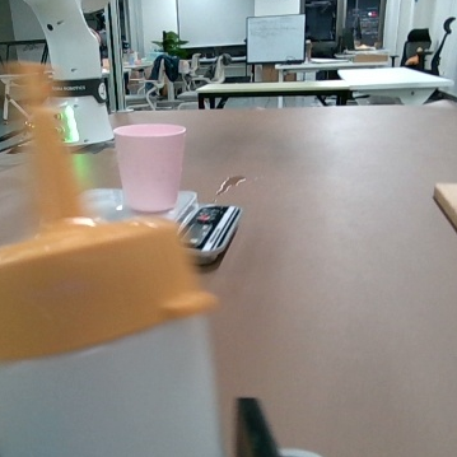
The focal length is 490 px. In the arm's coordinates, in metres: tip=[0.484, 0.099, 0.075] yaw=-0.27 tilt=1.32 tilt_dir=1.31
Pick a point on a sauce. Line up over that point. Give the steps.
Sauce: pixel (92, 405)
Spot straight below the gripper: below the picture
Error right in the picture ≈ -0.006 m
Error up in the picture ≈ -0.042 m (measured in the arm's xy plane; from this camera angle, the point appears above the landing spot)
Picture right, in the arm's axes = (cos(yaw), sin(yaw)) = (cos(-0.27), sin(-0.27)) = (0.964, -0.267)
Picture up, in the arm's axes = (-sin(yaw), cos(yaw)) = (0.267, 0.964)
Move = error right · picture right + error up · picture up = -0.006 · (0.964, -0.267) + (-0.042) · (0.267, 0.964) = (-0.017, -0.039) m
Target = tip + move = (0.484, 0.099) + (-0.017, -0.039) = (0.467, 0.060) m
Length of the move = √((-0.017)² + (-0.039)²) = 0.043 m
Already lined up (within 0.02 m)? 0.043 ≥ 0.02, so no
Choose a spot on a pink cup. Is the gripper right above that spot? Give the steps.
Pink cup: pixel (149, 166)
Spot straight below the gripper: below the picture
Error right in the picture ≈ -0.011 m
Error up in the picture ≈ 0.358 m
Picture right, in the arm's axes = (cos(yaw), sin(yaw)) = (cos(-0.27), sin(-0.27)) = (0.964, -0.267)
Picture up, in the arm's axes = (-sin(yaw), cos(yaw)) = (0.267, 0.964)
Move = error right · picture right + error up · picture up = -0.011 · (0.964, -0.267) + 0.358 · (0.267, 0.964) = (0.085, 0.348) m
Target = tip + move = (0.484, 0.099) + (0.085, 0.348) = (0.569, 0.447) m
Length of the move = √(0.085² + 0.348²) = 0.358 m
Lined up (within 0.02 m)? 0.358 ≥ 0.02, so no
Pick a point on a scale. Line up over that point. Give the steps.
Scale: pixel (206, 228)
Spot straight below the gripper: below the picture
Error right in the picture ≈ 0.043 m
Error up in the picture ≈ 0.354 m
Picture right, in the arm's axes = (cos(yaw), sin(yaw)) = (cos(-0.27), sin(-0.27)) = (0.964, -0.267)
Picture up, in the arm's axes = (-sin(yaw), cos(yaw)) = (0.267, 0.964)
Move = error right · picture right + error up · picture up = 0.043 · (0.964, -0.267) + 0.354 · (0.267, 0.964) = (0.136, 0.330) m
Target = tip + move = (0.484, 0.099) + (0.136, 0.330) = (0.620, 0.429) m
Length of the move = √(0.136² + 0.330²) = 0.357 m
Already lined up (within 0.02 m)? 0.357 ≥ 0.02, so no
